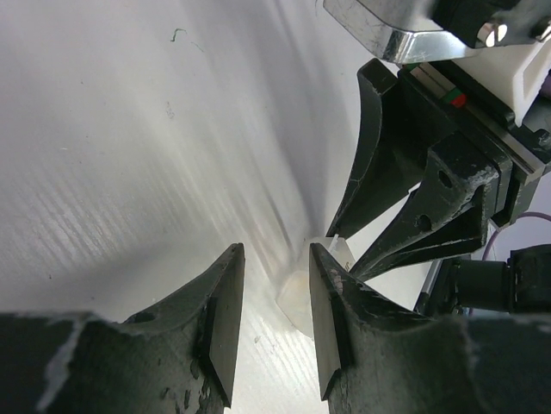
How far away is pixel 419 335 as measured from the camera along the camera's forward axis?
40mm

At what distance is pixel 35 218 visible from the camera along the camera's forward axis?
109 mm

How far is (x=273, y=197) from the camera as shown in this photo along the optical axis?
0.20 metres

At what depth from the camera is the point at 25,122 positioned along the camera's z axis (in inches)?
4.27

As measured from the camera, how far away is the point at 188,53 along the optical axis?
0.518ft

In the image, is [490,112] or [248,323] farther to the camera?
[248,323]

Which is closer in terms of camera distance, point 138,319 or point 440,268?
point 138,319

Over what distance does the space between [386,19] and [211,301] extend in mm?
84

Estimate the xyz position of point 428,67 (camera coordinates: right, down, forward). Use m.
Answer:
(0.060, -0.056, 0.135)

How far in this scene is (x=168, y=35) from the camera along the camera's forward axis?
150 mm

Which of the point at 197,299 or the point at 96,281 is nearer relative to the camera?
the point at 197,299

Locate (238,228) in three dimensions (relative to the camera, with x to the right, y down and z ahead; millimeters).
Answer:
(-22, 11, 176)

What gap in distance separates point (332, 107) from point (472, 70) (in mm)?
141

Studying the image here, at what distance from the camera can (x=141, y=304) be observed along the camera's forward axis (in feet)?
0.44

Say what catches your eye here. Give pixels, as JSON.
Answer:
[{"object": "container", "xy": [303, 291]}]

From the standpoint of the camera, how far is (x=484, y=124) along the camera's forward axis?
0.12m

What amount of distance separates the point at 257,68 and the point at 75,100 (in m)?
0.10

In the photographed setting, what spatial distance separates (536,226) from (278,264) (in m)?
0.68
